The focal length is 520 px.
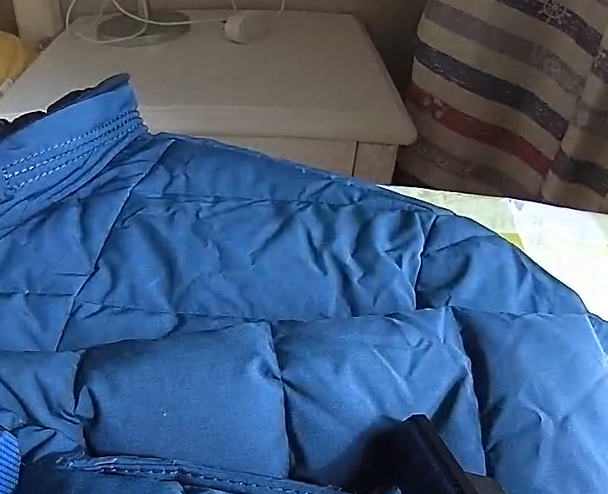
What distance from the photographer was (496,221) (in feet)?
0.757

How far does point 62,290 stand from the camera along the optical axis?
145mm

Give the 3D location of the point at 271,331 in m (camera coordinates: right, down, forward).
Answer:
(-0.008, 0.021, 0.129)

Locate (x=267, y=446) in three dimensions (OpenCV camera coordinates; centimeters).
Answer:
(-0.7, 4.3, 10.6)

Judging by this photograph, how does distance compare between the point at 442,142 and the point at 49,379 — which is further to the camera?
the point at 442,142

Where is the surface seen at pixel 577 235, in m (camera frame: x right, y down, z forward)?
(0.138, -0.009, 0.234)

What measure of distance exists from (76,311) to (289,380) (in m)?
0.070

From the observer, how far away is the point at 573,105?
53.2 cm

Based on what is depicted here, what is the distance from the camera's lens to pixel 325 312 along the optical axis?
15.0 centimetres

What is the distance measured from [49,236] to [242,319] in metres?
0.072

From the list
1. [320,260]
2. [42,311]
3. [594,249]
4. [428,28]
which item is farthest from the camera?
[428,28]

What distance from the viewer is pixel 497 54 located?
0.567 meters

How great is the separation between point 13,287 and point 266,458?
9.7 cm

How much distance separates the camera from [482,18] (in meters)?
0.553

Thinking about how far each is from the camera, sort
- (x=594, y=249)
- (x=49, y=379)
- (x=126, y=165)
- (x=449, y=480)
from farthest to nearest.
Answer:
1. (x=594, y=249)
2. (x=126, y=165)
3. (x=49, y=379)
4. (x=449, y=480)

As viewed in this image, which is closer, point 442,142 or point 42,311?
point 42,311

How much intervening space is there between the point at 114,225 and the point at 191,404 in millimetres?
82

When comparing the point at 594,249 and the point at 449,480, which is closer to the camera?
the point at 449,480

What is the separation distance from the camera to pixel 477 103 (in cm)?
60.4

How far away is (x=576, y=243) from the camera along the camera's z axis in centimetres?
22.9

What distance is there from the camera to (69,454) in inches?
3.96

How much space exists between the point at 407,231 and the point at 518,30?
1.648 ft

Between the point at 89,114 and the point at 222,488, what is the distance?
154mm
